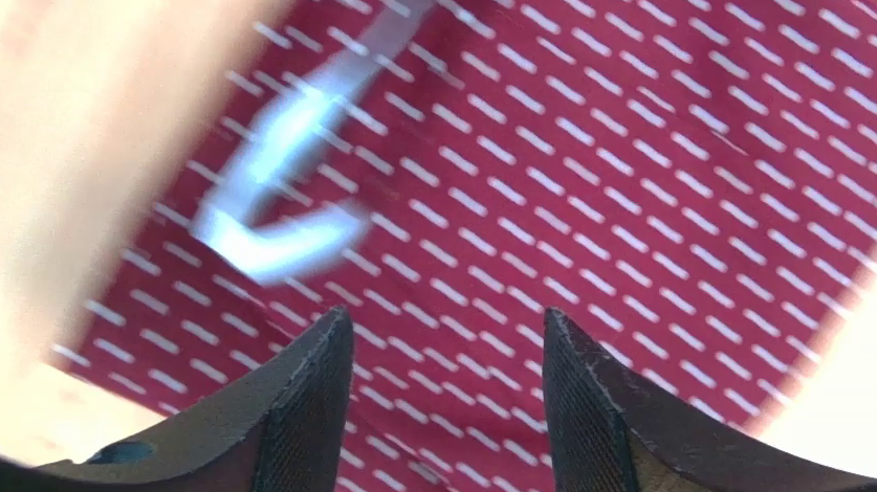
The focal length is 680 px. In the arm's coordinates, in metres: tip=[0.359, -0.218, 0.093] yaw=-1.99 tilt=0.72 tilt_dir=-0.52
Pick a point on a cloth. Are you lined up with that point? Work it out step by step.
Cloth: pixel (648, 137)
Spot straight below the gripper: (427, 258)
Offset right in the picture ≈ 0.077 m
Offset up in the picture ≈ 0.042 m
Picture right, in the arm's axes = (cos(yaw), sin(yaw)) = (cos(-1.99), sin(-1.99)) = (-0.407, -0.913)
Picture up, in the arm's axes = (-sin(yaw), cos(yaw)) = (0.913, -0.407)
Move = offset right × picture right + offset up × picture up = 0.077 × (-0.407, -0.913) + 0.042 × (0.913, -0.407) = (0.007, -0.087) m
New position = tip + move = (0.359, -0.218) + (0.007, -0.087) = (0.366, -0.305) m
Length of the move = √(0.007² + (-0.087)²) = 0.087 m
Lined up (within 0.02 m)? 0.087 ≥ 0.02, so no
